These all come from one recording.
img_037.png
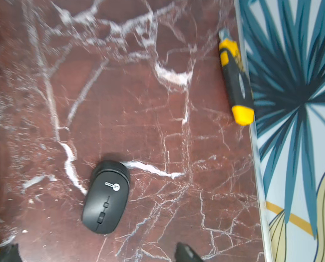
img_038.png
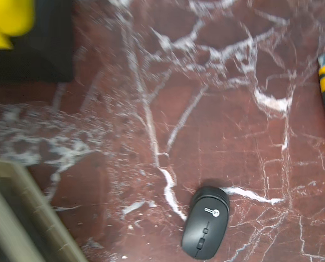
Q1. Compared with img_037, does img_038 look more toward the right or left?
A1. left

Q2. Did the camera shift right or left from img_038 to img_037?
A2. right

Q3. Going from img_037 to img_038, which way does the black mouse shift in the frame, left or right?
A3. right

